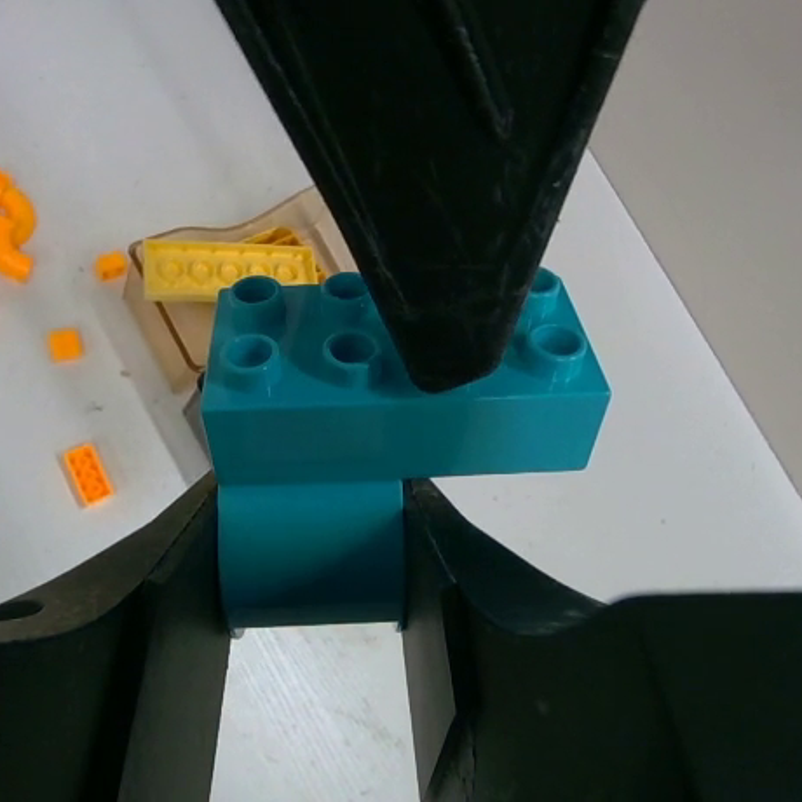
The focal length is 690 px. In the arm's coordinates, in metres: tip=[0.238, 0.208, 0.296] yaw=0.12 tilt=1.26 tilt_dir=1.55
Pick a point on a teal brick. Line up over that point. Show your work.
Teal brick: at (401, 412)
Going straight down, the gripper lands at: (319, 477)
Offset right in the image ≈ -0.006 m, ignoring height (the point only appears right of the landing spot because of the viewpoint)
Offset up in the image ≈ 0.001 m
Image right, in the arm's axes = (cos(yaw), sin(yaw)) = (cos(0.12), sin(0.12)) = (0.993, 0.120)
Image up, in the arm's axes = (-sin(yaw), cos(yaw)) = (-0.120, 0.993)
Move = offset right * image right + offset up * image up = -0.006 * (0.993, 0.120) + 0.001 * (-0.120, 0.993) = (-0.006, 0.000) m
New position = tip + move = (0.238, 0.208) + (-0.006, 0.000) = (0.232, 0.208) m
Length of the move = sqrt((-0.006)^2 + 0.000^2) = 0.006 m
Already lined up (within 0.02 m)? 0.006 < 0.02, so yes
